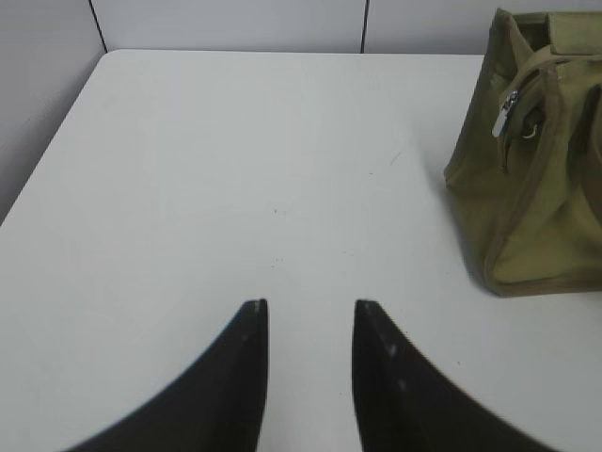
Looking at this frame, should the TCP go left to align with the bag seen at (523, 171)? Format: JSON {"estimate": false}
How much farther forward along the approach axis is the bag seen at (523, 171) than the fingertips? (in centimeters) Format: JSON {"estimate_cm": 26.0}
